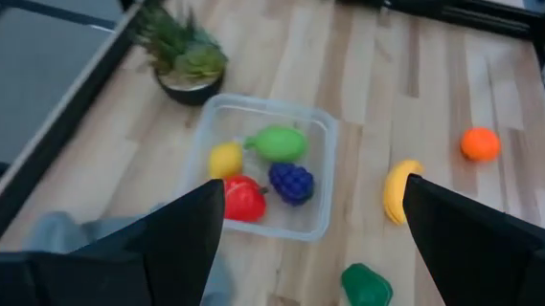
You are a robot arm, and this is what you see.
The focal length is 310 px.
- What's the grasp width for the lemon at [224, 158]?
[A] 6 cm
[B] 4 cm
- B
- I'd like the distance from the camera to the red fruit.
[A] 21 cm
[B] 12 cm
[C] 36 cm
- C
